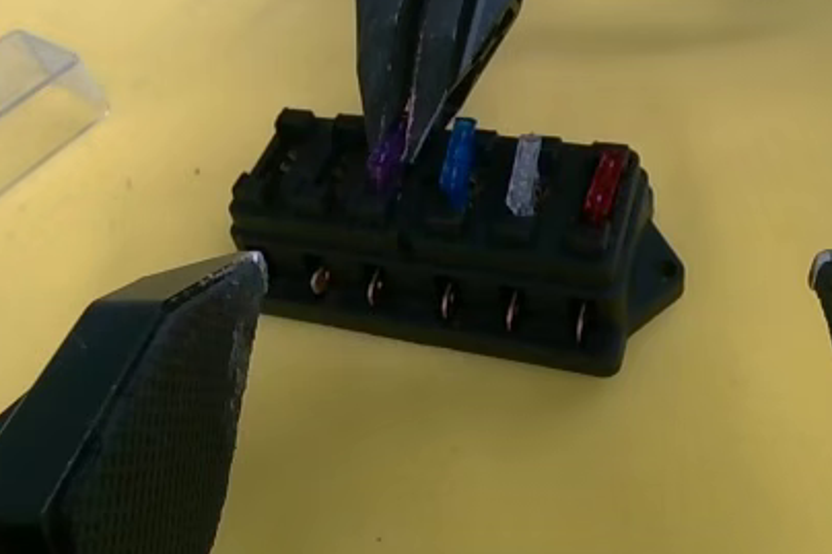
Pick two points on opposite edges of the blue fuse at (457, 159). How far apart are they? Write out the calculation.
True span ≈ 1.9 cm
Opposite edges: (452, 206), (463, 118)
Apparent span = √((463 − 452)² + (206 − 118)²) = 89 px
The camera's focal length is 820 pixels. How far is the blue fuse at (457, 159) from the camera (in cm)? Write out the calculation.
Distance = focal length × true span ÷ apparent span = 820 × 1.9 ÷ 89 = 17.5 cm
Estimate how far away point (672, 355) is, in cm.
17.6
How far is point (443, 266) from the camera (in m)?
0.164
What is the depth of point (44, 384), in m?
0.066
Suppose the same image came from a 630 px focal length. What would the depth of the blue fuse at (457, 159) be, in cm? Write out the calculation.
Distance = focal length × true span ÷ apparent span = 630 × 1.9 ÷ 89 = 13.4 cm
